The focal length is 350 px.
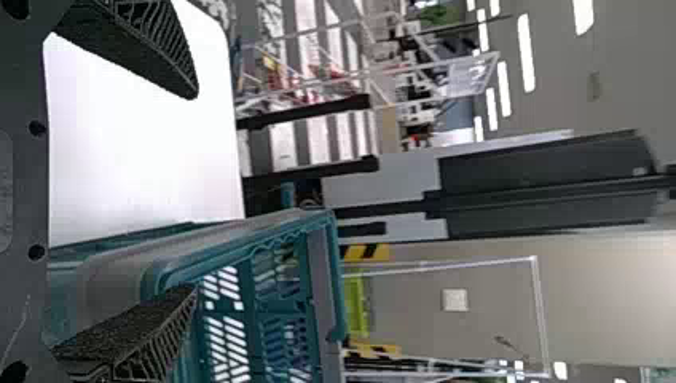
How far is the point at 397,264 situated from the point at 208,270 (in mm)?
1889

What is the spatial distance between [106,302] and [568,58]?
5036mm

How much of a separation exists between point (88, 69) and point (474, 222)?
1291mm

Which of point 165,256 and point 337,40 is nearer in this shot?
point 165,256

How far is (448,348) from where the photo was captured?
2076 millimetres

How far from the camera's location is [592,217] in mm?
1261

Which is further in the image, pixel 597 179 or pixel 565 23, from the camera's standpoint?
pixel 565 23

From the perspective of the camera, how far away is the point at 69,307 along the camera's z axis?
19.2 centimetres

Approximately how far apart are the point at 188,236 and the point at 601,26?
14.154ft

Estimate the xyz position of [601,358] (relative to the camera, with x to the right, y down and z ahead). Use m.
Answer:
(1.408, 0.898, 1.826)

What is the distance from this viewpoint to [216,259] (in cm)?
23.1

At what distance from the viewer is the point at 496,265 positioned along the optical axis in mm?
1991

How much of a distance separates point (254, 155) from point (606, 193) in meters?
1.969

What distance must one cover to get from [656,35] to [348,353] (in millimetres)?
3202

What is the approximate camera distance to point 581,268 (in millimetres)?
1839

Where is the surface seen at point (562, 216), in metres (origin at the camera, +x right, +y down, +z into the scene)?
(0.834, 0.097, 1.277)

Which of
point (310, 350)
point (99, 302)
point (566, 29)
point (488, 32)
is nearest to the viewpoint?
point (99, 302)

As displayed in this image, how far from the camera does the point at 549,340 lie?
6.251 ft

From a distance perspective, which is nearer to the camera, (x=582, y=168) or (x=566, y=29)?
(x=582, y=168)

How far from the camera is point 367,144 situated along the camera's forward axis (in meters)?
5.760

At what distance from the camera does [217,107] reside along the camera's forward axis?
667 millimetres

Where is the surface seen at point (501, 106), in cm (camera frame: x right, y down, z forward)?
(292.8, -150.7, 616.5)

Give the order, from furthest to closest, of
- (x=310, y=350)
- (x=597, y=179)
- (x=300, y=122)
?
(x=300, y=122), (x=597, y=179), (x=310, y=350)
